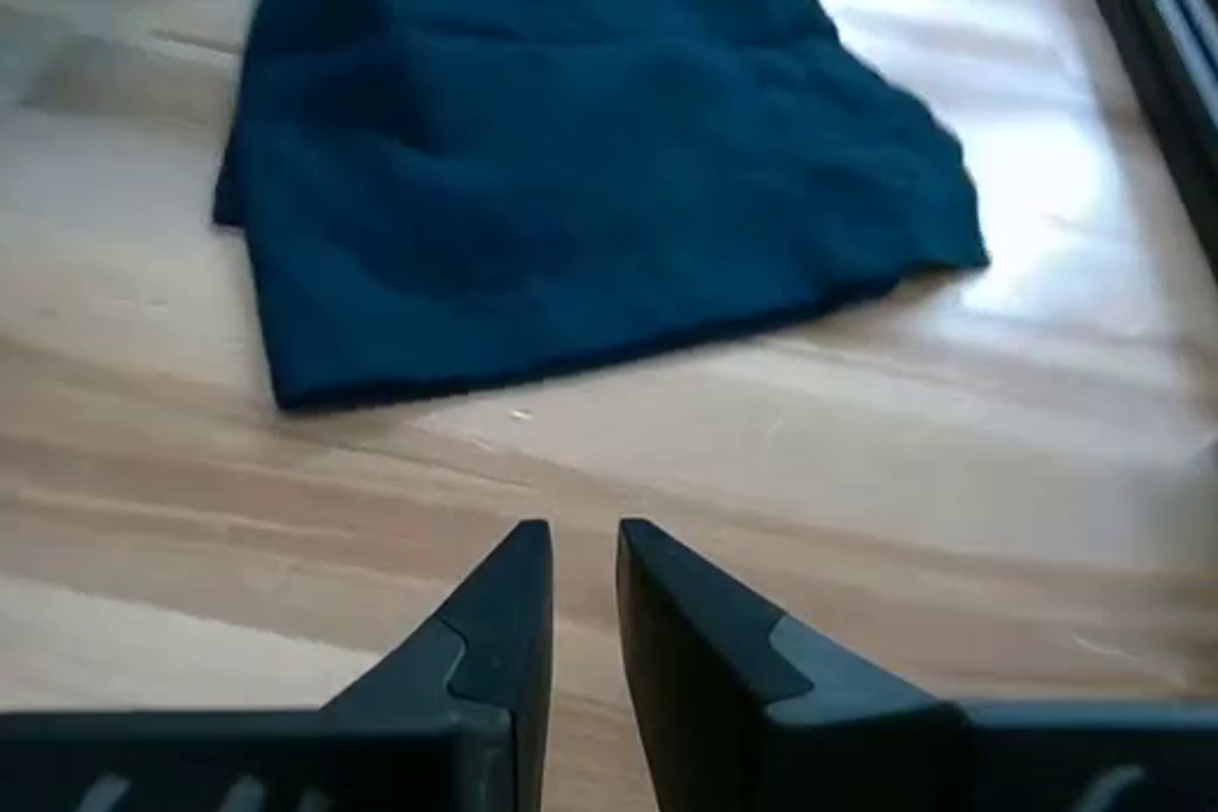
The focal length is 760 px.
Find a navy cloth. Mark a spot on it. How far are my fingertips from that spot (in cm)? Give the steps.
Where the fingertips would meet: pixel (595, 549), depth ≈ 10.9 cm
Navy cloth: pixel (556, 186), depth ≈ 22.2 cm
Forward = object depth − fingertip depth = 22.2 − 10.9 = 11.3 cm
Right of the fingertips ≈ 0.0 cm
Down from the fingertips ≈ -8.7 cm
Distance = √(forward² + right² + down²) = √(11.3² + 0.0² + (-8.7)²) = 14.3 cm
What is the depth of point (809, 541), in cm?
18.0
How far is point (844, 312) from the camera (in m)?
0.219
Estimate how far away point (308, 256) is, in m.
0.198
